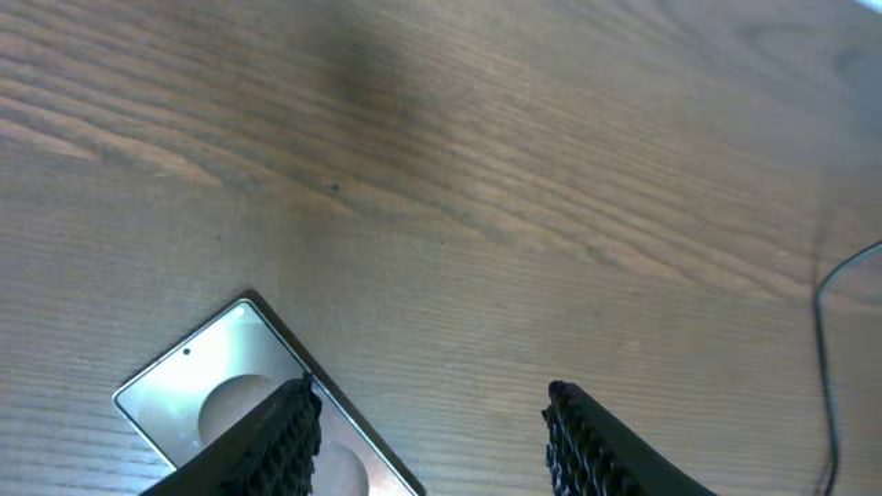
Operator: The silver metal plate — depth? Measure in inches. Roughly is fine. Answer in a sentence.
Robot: The silver metal plate appears at a camera distance of 9 inches.
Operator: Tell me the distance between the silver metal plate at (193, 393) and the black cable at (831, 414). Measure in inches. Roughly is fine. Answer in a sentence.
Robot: The actual distance between the silver metal plate at (193, 393) and the black cable at (831, 414) is close to 20 inches.
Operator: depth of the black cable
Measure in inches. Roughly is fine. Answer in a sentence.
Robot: The depth of the black cable is 15 inches.
